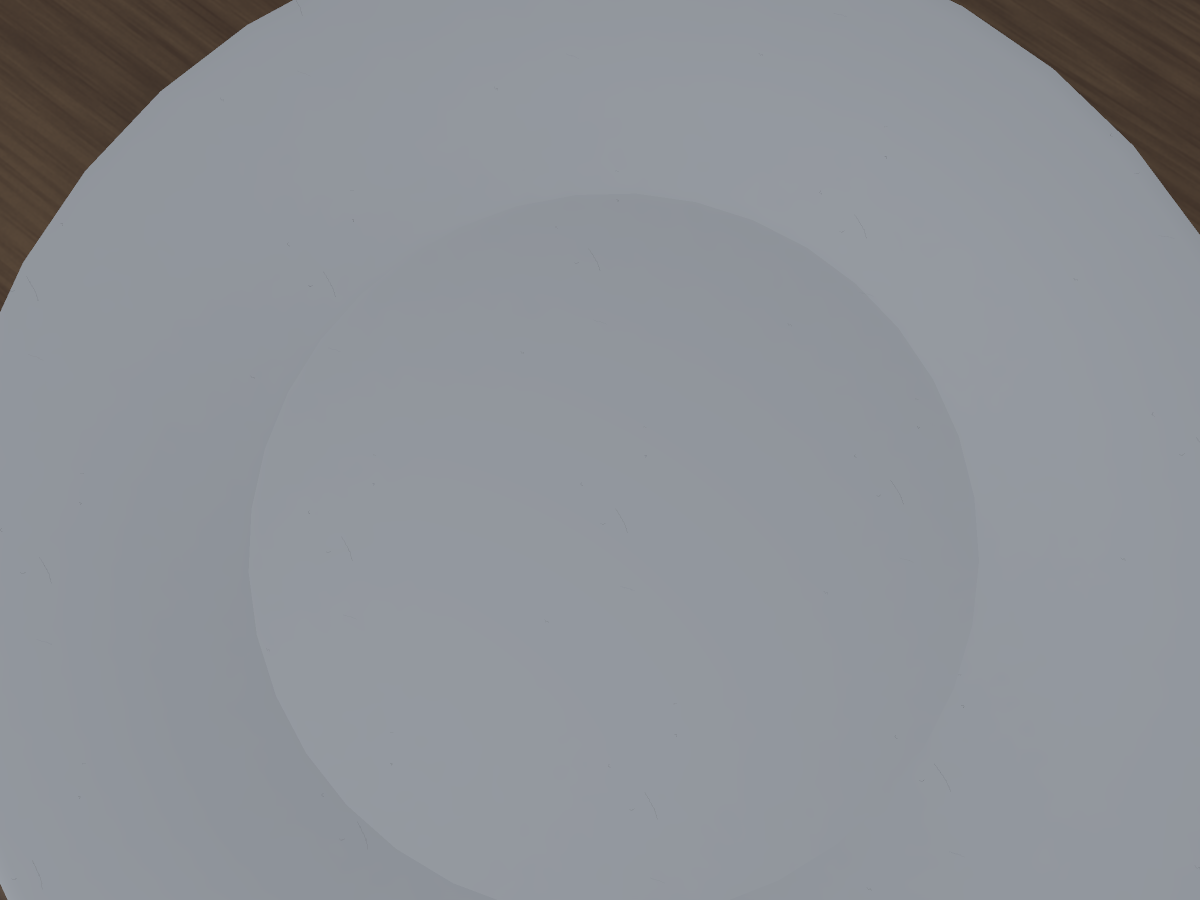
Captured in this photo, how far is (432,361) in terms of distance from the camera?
23.8 centimetres

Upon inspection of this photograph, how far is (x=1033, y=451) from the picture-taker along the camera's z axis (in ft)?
0.745

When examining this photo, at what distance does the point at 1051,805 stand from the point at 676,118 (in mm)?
141

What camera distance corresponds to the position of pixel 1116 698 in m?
0.214

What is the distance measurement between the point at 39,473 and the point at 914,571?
0.158 m

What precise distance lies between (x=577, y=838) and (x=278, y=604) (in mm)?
68

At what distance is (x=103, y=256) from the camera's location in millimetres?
230

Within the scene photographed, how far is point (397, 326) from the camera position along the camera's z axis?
0.786ft

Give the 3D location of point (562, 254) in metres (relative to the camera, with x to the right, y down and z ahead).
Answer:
(-0.007, -0.038, 0.242)

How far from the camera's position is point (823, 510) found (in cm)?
23.0

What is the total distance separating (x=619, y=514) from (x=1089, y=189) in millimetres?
104

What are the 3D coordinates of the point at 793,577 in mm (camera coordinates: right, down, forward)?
(35, 23, 228)

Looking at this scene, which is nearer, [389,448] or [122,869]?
[122,869]

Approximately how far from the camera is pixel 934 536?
8.99 inches

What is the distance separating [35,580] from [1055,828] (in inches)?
7.09

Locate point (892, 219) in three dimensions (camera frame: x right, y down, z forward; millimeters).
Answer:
(55, -43, 236)

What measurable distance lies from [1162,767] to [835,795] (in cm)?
5.4

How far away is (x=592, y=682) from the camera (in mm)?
225

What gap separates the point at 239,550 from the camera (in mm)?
231

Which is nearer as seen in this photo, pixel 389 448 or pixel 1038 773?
pixel 1038 773
